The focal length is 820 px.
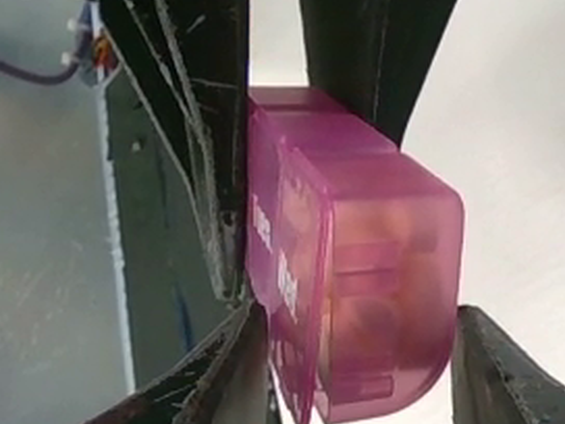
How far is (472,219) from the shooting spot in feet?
1.064

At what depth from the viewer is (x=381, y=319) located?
0.396 ft

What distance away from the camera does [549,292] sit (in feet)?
0.951

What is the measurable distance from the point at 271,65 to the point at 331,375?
0.348 m

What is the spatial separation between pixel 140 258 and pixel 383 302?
1.352 feet

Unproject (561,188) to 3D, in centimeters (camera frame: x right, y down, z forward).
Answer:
(10.4, -0.9, 29.3)

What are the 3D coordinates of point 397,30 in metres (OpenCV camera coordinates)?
(0.023, -0.036, 0.158)

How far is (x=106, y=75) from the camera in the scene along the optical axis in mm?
604

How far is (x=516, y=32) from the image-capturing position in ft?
1.058

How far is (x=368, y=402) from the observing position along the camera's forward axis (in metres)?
0.125

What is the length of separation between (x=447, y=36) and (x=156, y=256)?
23.6 centimetres

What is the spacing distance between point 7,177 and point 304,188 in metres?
0.640

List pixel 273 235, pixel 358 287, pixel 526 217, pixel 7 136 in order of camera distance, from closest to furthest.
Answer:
pixel 358 287
pixel 273 235
pixel 526 217
pixel 7 136

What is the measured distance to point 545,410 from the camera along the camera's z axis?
93mm

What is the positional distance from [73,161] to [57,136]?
43 millimetres

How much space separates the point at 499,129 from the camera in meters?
0.321

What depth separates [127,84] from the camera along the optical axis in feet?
1.897

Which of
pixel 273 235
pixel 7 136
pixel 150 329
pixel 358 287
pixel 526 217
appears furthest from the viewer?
pixel 7 136

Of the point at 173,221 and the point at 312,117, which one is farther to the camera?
the point at 173,221

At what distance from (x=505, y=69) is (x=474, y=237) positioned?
70 mm

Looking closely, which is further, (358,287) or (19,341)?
(19,341)

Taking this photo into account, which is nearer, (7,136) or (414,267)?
(414,267)

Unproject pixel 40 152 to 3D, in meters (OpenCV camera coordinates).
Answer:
(-0.190, -0.047, 0.674)
